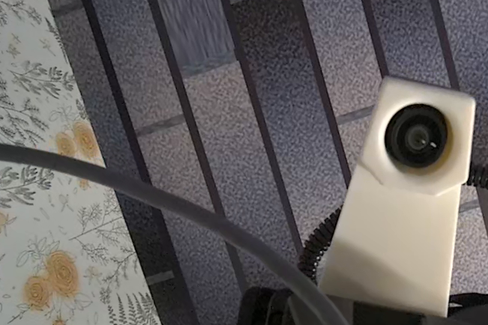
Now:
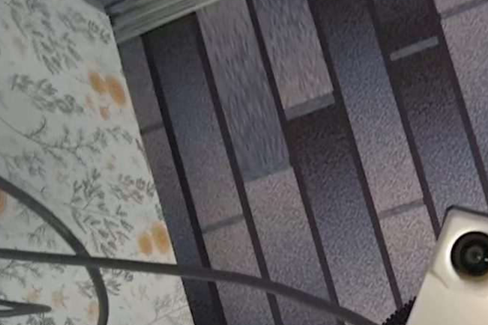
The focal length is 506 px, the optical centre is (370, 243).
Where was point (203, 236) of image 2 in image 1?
[138, 139]
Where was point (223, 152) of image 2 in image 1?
[156, 41]
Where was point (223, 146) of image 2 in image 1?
[157, 33]
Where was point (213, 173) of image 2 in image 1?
[146, 65]
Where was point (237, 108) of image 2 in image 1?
out of view
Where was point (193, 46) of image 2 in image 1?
out of view
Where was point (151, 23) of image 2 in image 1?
out of view
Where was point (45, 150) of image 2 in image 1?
out of view
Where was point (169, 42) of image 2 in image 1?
out of view
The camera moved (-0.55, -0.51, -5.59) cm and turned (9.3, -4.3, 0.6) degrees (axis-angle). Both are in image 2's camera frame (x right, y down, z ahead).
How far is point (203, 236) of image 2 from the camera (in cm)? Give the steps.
Match in image 1: (138, 139)
Lens distortion: small, but non-square pixels can throw off triangulation
Depth by eye ~ 77.8 cm
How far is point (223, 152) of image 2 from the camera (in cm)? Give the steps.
Match in image 1: (156, 41)
Lens distortion: small, but non-square pixels can throw off triangulation
Depth by eye ~ 77.5 cm
